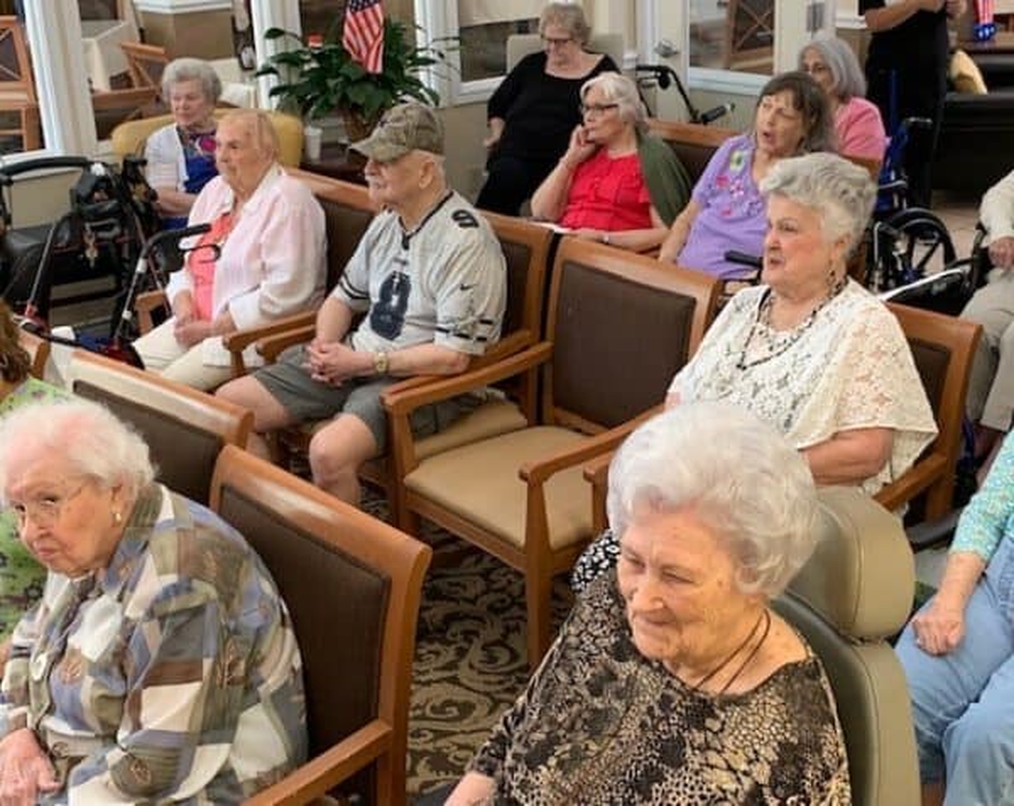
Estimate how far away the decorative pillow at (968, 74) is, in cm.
671.1
